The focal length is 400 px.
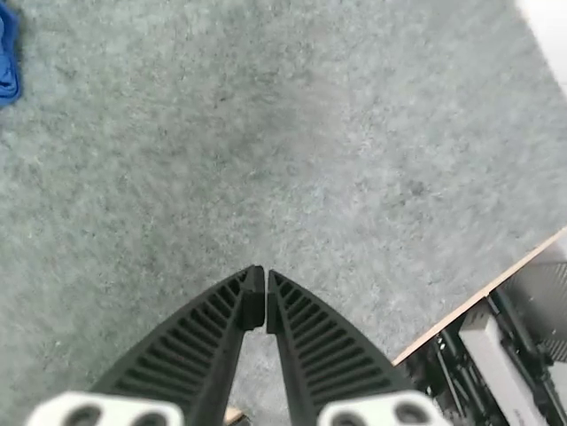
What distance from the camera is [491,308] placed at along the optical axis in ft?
3.180

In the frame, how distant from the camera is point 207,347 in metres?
0.095

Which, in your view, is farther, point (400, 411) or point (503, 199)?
point (503, 199)

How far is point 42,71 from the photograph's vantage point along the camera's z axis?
0.864 ft

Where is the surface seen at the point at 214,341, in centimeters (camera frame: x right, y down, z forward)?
(-1.9, 3.1, 9.9)

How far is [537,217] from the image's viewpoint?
1.176 ft

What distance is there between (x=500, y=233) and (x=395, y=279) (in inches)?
4.29

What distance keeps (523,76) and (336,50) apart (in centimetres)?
18.4

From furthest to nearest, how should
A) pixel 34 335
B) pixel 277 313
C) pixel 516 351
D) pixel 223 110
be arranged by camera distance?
pixel 516 351
pixel 223 110
pixel 34 335
pixel 277 313

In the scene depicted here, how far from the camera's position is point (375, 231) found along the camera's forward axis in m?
0.315

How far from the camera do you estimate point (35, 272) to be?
0.819ft

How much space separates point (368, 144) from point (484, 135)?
4.38 inches

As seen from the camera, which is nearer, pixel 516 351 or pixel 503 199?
pixel 503 199

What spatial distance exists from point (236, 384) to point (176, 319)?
0.191 meters

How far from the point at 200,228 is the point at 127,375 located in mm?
200

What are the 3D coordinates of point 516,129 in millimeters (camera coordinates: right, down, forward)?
(202, -76, 361)

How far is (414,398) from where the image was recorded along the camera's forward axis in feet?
0.249

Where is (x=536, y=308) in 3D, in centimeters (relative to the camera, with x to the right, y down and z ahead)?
(56.0, 21.7, 91.6)

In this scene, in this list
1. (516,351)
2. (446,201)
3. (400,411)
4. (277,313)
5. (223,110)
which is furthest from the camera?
(516,351)

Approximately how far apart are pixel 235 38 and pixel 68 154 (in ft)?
0.473

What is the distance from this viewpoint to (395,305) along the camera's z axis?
0.312 meters

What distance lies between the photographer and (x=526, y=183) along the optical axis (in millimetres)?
359

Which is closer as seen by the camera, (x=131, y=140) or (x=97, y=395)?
(x=97, y=395)
